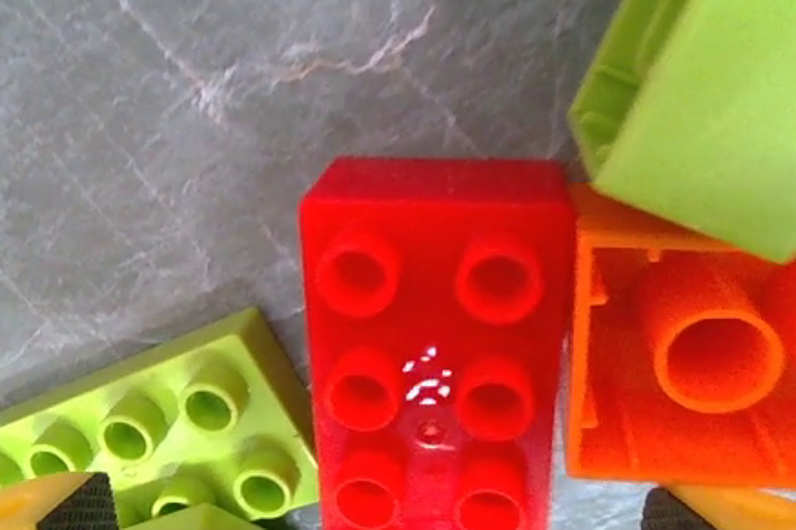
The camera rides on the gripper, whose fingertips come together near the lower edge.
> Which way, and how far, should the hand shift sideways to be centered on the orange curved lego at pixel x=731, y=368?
right by 4.0 cm
